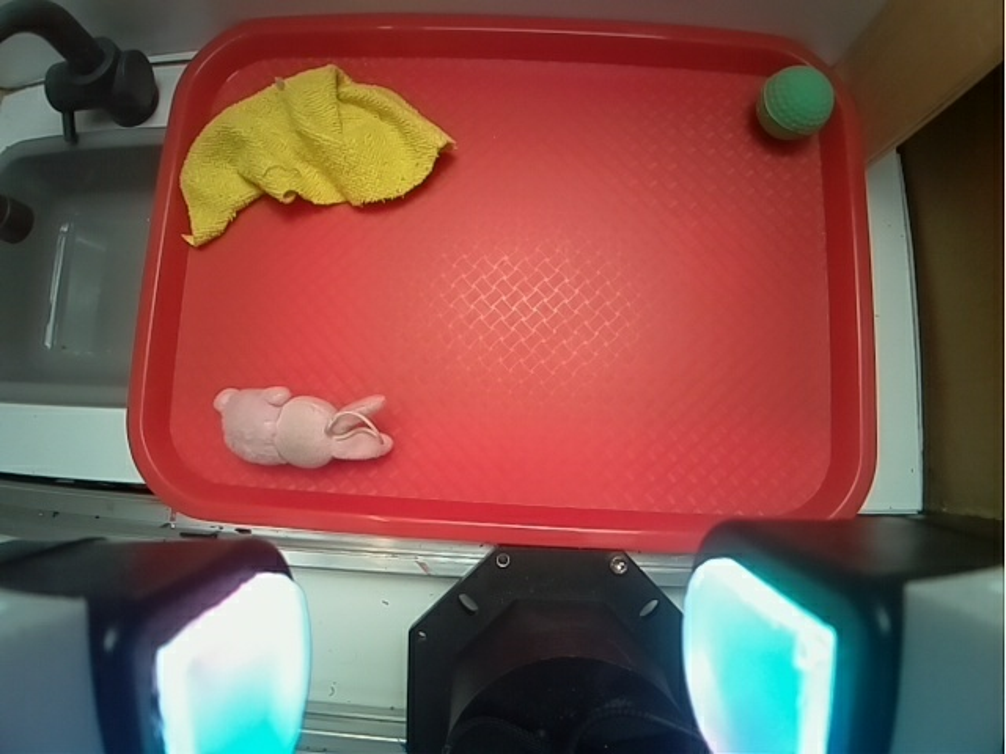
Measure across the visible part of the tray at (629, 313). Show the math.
Actual size ≈ 41.1 cm
Edge pixels: (147, 264), (869, 298)
Size in pixels = √((869 - 147)² + (298 - 264)²) = 723 px
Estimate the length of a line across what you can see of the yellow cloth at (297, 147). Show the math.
Actual size ≈ 14.7 cm
Edge pixels: (182, 175), (423, 117)
Size in pixels = √((423 - 182)² + (175 - 117)²) = 248 px
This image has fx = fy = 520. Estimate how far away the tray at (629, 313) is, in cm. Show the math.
Distance from the camera = focal length · actual size / size in pixels = 520 · 41.1 / 723 = 29.6 cm
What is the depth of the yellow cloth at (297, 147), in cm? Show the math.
Distance from the camera = focal length · actual size / size in pixels = 520 · 14.7 / 248 = 30.8 cm
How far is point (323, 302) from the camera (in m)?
0.303
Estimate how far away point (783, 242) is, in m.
0.291
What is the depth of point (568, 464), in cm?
28.7
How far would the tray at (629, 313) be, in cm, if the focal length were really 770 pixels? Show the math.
Distance from the camera = focal length · actual size / size in pixels = 770 · 41.1 / 723 = 43.8 cm
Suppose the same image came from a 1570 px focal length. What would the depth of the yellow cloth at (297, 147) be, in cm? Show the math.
Distance from the camera = focal length · actual size / size in pixels = 1570 · 14.7 / 248 = 93.1 cm
